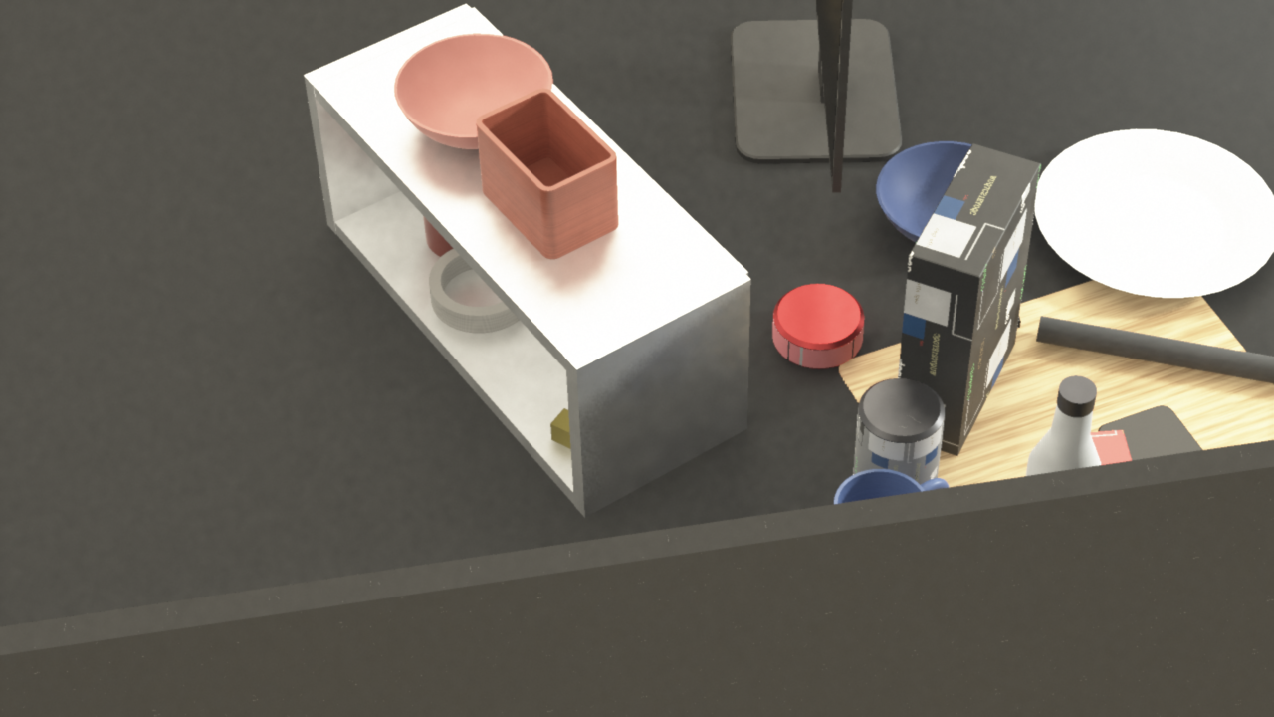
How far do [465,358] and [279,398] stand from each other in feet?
0.581

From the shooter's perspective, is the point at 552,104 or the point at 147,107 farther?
the point at 147,107

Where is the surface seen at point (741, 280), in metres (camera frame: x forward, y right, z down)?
(2.021, 0.089, -0.067)

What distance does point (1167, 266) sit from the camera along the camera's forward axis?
7.510 ft

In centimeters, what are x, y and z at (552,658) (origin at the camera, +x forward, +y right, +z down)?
(140.9, -5.0, 17.9)

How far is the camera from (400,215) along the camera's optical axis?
2340 millimetres

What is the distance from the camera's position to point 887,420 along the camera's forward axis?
2.021m

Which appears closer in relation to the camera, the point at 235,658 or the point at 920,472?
the point at 235,658

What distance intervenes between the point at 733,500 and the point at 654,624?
27.96 inches

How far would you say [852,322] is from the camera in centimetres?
220.4

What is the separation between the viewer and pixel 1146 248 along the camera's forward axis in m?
2.306

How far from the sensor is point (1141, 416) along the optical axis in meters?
2.153

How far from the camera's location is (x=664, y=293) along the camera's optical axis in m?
2.013

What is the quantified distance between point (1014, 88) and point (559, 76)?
1.571 feet

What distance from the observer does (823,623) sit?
1.431 metres

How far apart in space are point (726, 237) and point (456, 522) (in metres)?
0.434

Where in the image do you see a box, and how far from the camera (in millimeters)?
[968,286], 1980 millimeters

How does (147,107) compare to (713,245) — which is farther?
(147,107)

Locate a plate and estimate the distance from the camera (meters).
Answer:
(1157, 213), 2.339 meters
